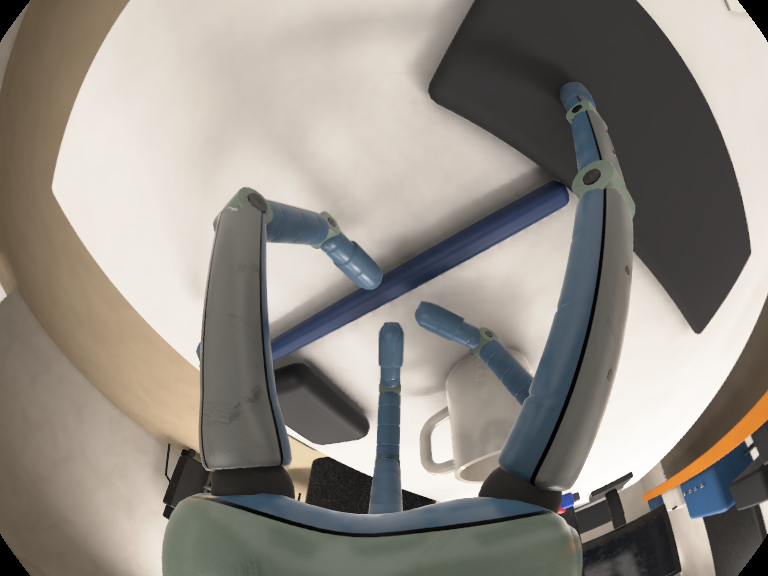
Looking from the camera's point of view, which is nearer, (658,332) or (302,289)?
(302,289)

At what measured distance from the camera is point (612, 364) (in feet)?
0.111

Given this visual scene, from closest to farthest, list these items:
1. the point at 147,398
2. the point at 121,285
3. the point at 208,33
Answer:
the point at 208,33 < the point at 121,285 < the point at 147,398

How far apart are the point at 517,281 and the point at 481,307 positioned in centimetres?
3.2

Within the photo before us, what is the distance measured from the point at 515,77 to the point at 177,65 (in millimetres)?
195

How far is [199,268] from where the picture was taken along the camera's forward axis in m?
0.179

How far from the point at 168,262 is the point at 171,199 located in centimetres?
5.7

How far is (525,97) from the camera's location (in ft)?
0.313

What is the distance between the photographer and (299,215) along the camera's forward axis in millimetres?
92

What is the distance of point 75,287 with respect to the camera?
118.4 centimetres

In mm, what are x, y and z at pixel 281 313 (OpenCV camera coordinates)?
(-78, 19, 199)

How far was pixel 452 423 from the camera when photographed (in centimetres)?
19.1

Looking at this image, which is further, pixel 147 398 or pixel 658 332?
pixel 147 398

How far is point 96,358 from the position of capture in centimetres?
171.1

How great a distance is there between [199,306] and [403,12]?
0.839 feet

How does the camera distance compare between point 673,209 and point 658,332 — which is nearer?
point 673,209

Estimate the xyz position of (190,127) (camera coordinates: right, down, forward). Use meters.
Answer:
(-0.121, -0.101, 0.121)

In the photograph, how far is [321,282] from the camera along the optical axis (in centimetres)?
18.3

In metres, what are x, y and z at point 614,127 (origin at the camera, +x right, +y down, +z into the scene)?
(0.126, -0.088, 0.094)

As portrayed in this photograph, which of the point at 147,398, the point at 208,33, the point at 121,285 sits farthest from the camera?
the point at 147,398

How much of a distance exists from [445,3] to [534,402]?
0.567 feet

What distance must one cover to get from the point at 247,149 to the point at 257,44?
6.5 centimetres

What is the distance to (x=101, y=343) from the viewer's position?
1.531 meters
